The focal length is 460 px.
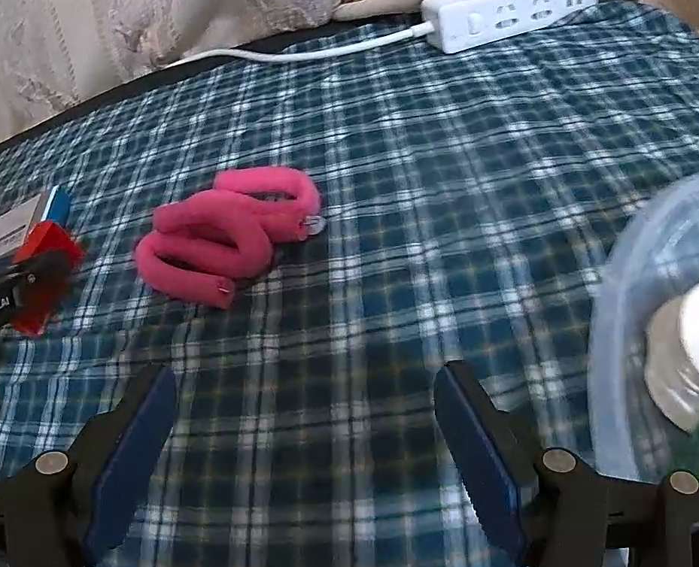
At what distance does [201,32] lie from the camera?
0.418 meters

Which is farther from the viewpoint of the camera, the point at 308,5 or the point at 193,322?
the point at 308,5

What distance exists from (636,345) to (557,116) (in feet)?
0.545

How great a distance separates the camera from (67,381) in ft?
0.684

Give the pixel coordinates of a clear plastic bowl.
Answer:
[682, 229]

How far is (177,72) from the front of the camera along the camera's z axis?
1.429 feet

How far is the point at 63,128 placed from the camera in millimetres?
434

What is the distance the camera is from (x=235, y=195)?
247 millimetres

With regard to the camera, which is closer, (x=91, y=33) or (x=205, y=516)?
(x=205, y=516)

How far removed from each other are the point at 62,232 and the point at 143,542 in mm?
187

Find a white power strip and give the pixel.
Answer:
(508,13)

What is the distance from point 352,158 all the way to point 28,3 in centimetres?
41.9

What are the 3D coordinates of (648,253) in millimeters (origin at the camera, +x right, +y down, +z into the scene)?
(119, -9, 156)

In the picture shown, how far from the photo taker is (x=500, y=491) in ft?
0.250

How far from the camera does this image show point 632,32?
31.7cm

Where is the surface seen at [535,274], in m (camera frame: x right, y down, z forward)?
(0.083, -0.003, 0.196)

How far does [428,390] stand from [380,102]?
21.8cm

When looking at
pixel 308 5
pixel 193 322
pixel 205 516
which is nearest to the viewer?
pixel 205 516

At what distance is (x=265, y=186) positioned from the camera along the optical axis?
24.9 cm
